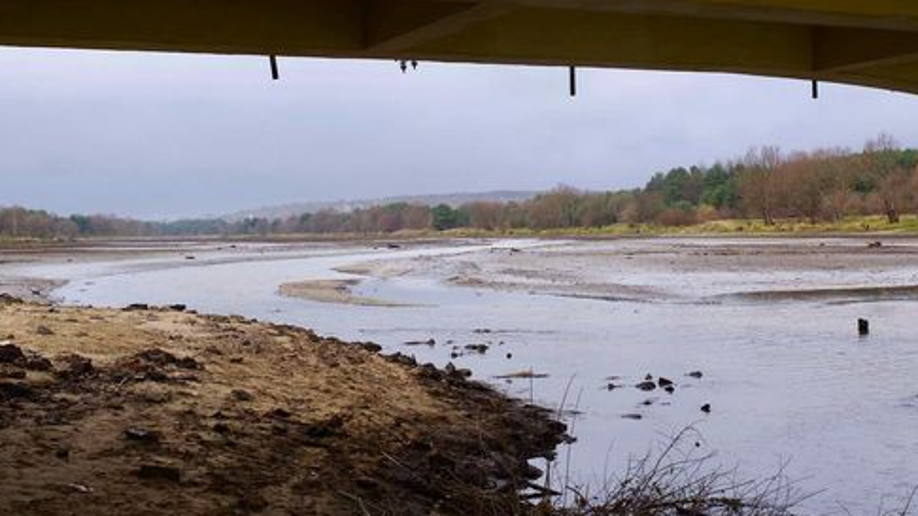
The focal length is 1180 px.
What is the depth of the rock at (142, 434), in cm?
1074.2
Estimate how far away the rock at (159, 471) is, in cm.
960.2
